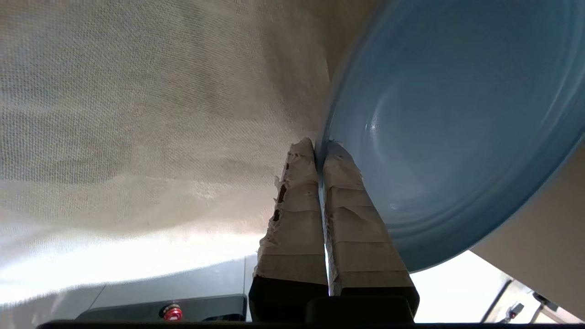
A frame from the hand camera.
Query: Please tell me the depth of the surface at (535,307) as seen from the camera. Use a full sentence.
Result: From the viewpoint of this photo, the surface at (535,307) is 2576mm away.
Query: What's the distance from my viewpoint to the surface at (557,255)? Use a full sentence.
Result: The z-distance from the camera to the surface at (557,255) is 213mm.
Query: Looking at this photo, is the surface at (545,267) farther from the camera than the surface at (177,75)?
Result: yes
